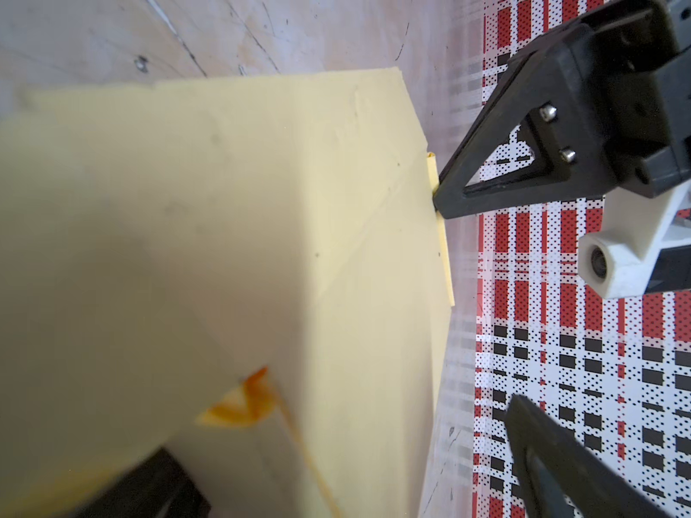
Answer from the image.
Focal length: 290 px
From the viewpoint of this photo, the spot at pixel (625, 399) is 41.5 centimetres away.
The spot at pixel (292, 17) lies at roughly 12.0 centimetres from the camera.
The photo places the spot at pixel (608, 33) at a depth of 10.2 centimetres.
